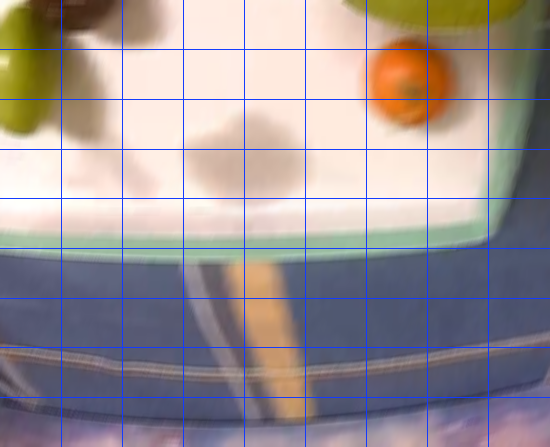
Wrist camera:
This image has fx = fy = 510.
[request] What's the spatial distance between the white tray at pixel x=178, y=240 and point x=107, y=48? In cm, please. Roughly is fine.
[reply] 9
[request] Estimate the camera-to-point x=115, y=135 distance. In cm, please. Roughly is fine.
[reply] 23
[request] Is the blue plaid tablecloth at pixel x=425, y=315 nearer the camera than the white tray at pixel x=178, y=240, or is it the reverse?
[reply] white tray
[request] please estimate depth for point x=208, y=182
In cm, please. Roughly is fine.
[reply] 24
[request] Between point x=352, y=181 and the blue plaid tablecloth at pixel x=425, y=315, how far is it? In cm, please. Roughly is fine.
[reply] 11
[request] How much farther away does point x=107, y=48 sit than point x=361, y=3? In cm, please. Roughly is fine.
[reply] 11
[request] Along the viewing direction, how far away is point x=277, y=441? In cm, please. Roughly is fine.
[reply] 37
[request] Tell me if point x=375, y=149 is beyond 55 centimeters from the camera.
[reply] Nope.
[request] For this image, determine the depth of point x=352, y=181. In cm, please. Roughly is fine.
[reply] 24
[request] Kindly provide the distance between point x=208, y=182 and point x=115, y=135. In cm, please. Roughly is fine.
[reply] 5
